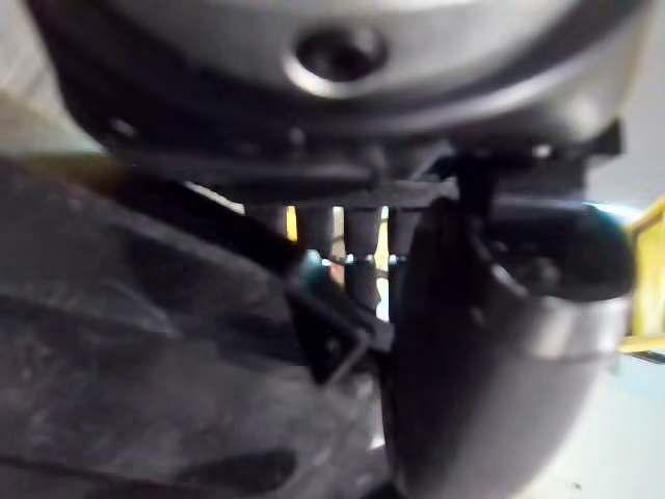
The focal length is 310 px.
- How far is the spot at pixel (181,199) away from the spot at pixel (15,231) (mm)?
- around 28 millimeters
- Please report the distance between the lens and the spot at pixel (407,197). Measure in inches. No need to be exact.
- around 3 inches
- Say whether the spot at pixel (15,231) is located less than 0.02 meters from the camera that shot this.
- nope
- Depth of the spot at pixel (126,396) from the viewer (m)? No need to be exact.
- around 0.08 meters
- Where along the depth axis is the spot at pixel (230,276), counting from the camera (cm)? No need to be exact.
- around 7 centimeters
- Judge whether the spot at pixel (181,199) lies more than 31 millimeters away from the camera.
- yep
